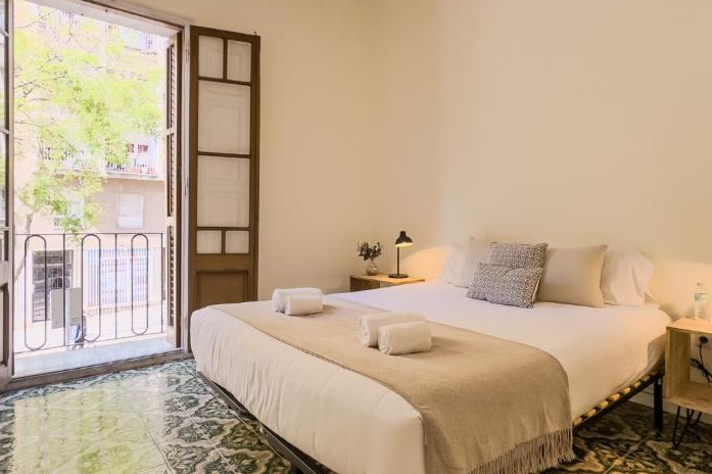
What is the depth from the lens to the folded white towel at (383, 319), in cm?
195.5
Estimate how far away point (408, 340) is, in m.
1.823
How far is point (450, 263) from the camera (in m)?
3.912
